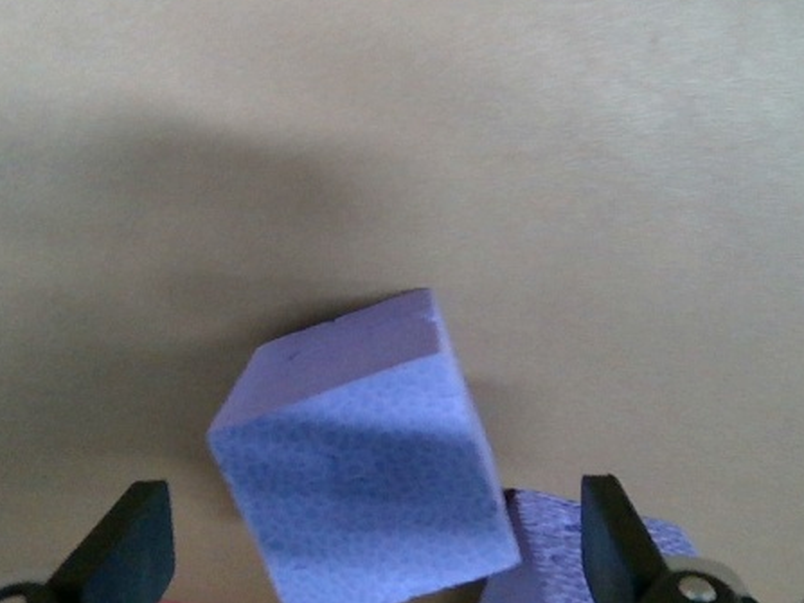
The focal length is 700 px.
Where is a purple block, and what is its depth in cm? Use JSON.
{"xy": [355, 458], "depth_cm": 16.1}
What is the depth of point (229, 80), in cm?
20.8
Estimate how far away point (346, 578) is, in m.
0.17
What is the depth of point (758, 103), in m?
0.21
